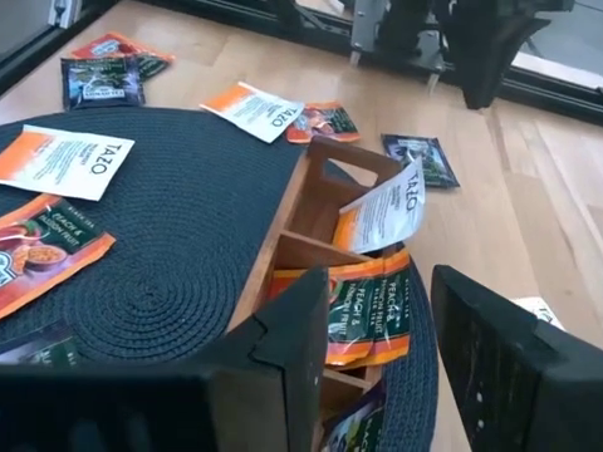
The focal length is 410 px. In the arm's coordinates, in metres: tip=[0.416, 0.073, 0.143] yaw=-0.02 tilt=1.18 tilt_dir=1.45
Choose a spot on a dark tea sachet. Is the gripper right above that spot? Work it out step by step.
Dark tea sachet: at (102, 82)
Going straight down, the gripper lands: below the image
Error right in the image: about -0.202 m
Error up in the image: about 0.288 m
Image right, in the arm's axes = (cos(yaw), sin(yaw)) = (cos(-0.02), sin(-0.02)) = (1.000, -0.020)
Image up, in the arm's axes = (-sin(yaw), cos(yaw)) = (0.020, 1.000)
Move = error right * image right + error up * image up = -0.202 * (1.000, -0.020) + 0.288 * (0.020, 1.000) = (-0.196, 0.292) m
Target = tip + move = (0.416, 0.073) + (-0.196, 0.292) = (0.220, 0.365) m
Distance to move = sqrt((-0.196)^2 + 0.292^2) = 0.352 m
Lined up (within 0.02 m)? 0.352 >= 0.02, so no
